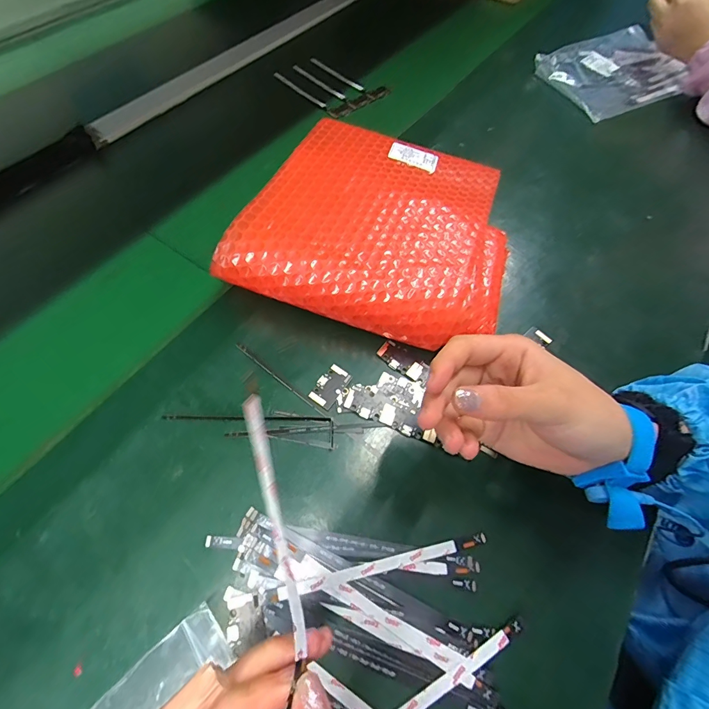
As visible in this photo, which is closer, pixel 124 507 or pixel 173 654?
pixel 173 654

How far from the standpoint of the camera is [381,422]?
31.4 centimetres

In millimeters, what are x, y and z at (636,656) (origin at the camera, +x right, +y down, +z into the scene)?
(222, 238, 326)

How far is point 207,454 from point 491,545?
0.22 metres

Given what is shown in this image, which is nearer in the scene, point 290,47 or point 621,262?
point 621,262

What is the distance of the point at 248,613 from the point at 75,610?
108 millimetres

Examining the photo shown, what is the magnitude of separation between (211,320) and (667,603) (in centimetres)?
48.0

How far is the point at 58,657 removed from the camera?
234 mm

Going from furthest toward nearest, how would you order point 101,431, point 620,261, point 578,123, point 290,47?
point 290,47, point 578,123, point 620,261, point 101,431

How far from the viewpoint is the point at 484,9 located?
0.64 m

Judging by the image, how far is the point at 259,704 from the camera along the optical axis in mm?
149

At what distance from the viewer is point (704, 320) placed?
14.86 inches

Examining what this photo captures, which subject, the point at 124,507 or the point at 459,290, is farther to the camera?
the point at 459,290

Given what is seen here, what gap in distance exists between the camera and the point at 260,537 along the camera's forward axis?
26.8 cm

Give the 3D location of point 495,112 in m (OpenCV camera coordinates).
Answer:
(0.188, -0.326, 0.498)

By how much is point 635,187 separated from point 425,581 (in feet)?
1.63

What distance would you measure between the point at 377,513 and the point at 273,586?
83 mm

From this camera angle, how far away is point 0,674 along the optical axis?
230 mm

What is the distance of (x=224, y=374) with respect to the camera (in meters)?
0.32

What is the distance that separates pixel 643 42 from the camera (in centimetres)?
53.2

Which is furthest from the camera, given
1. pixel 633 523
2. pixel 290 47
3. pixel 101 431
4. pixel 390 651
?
pixel 290 47

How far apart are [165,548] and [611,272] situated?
0.47 m

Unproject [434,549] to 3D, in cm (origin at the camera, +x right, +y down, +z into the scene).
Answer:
(5.5, 13.5, 27.7)
